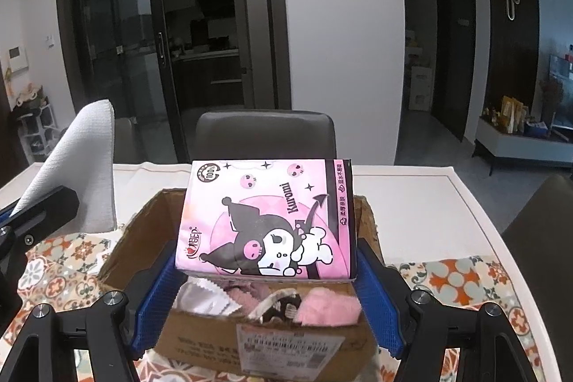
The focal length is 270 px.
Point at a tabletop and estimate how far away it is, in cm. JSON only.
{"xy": [416, 192], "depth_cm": 50.1}
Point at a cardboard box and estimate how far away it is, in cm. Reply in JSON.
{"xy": [244, 347], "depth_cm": 18.0}
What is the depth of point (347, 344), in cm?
15.5
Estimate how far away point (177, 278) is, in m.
0.10
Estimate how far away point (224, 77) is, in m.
3.24
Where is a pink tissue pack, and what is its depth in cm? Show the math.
Location: (265, 218)
Edges: (265, 279), (266, 159)
Apparent size = √((266 - 265)² + (279 - 159)²) = 120 px
Real size ≈ 4.6 cm
Distance from the camera = focal length · real size / apparent size = 270 · 4.6 / 120 = 10.3 cm
